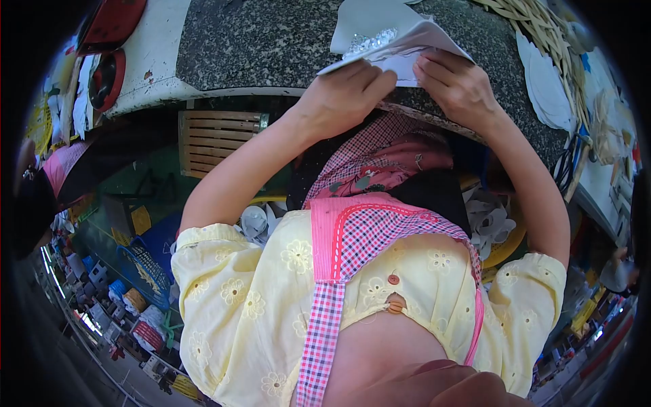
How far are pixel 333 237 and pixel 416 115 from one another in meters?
0.218

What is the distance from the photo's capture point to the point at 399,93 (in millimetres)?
218

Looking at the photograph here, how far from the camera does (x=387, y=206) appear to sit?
0.248m

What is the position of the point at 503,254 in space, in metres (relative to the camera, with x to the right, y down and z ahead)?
(1.002, 0.203, 0.869)

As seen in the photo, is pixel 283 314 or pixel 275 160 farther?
pixel 275 160

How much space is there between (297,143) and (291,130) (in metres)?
0.016

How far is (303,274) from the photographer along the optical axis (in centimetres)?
18.9

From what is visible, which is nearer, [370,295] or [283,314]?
[283,314]

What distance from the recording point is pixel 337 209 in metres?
0.231

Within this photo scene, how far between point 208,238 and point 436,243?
10.04 inches

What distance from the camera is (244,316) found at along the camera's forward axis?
0.494 feet

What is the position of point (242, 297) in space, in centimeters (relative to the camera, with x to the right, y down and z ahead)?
(-8.2, 7.3, 17.4)

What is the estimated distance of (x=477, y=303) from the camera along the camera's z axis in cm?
15.7

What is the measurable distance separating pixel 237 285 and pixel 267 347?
66 millimetres

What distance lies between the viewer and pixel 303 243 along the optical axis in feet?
0.673

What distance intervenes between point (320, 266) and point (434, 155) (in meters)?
0.330

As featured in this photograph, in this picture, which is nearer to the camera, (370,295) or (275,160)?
(370,295)

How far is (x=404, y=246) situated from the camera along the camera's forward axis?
22.0 centimetres

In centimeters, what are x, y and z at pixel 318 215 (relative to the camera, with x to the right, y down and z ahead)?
(-1.2, -0.4, 22.2)

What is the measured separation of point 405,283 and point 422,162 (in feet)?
0.854

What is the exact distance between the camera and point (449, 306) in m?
0.160
